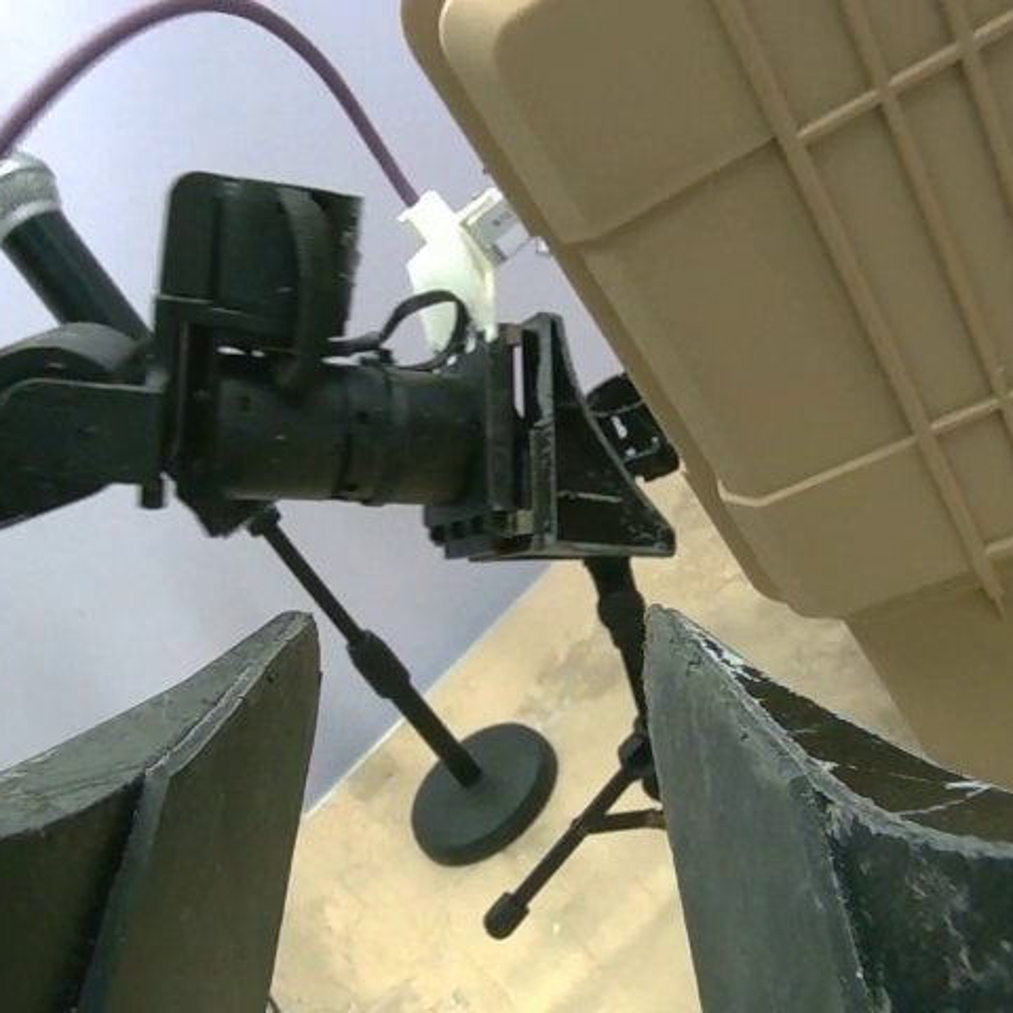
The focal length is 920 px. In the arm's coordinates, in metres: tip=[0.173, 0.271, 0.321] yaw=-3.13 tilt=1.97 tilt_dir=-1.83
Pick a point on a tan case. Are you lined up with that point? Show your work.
Tan case: pixel (967, 279)
Spot straight below the gripper: below the image
Offset right in the image ≈ 0.125 m
Offset up in the image ≈ 0.082 m
Image right, in the arm's axes = (cos(yaw), sin(yaw)) = (cos(-3.13), sin(-3.13)) = (-1.000, -0.012)
Image up, in the arm's axes = (-sin(yaw), cos(yaw)) = (0.012, -1.000)
Move = offset right * image right + offset up * image up = 0.125 * (-1.000, -0.012) + 0.082 * (0.012, -1.000) = (-0.124, -0.084) m
New position = tip + move = (0.173, 0.271) + (-0.124, -0.084) = (0.049, 0.187) m
Length of the move = sqrt((-0.124)^2 + (-0.084)^2) = 0.150 m
Lined up (within 0.02 m)? 0.150 >= 0.02, so no
